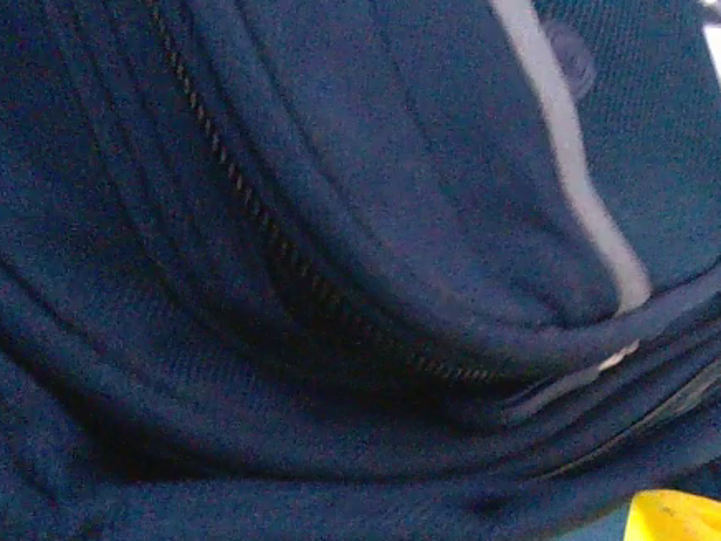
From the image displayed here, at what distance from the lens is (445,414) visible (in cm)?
11.0

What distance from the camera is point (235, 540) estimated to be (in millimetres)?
80

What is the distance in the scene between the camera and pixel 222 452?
8.9 centimetres

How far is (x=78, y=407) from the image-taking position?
0.084 metres
